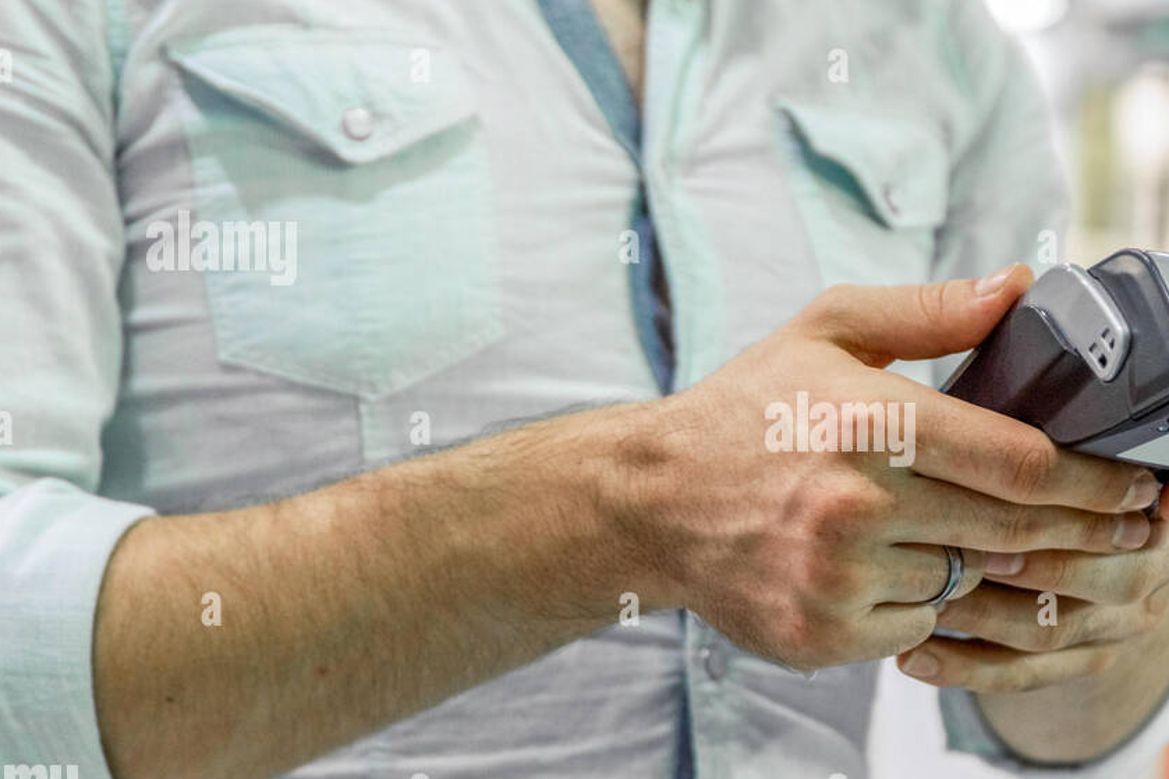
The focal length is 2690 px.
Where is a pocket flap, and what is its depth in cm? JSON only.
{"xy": [333, 85], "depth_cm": 96.8}
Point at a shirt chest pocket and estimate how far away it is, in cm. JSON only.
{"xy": [339, 205], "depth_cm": 96.5}
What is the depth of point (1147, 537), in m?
0.915
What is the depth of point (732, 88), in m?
1.059
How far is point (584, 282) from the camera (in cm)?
100.2
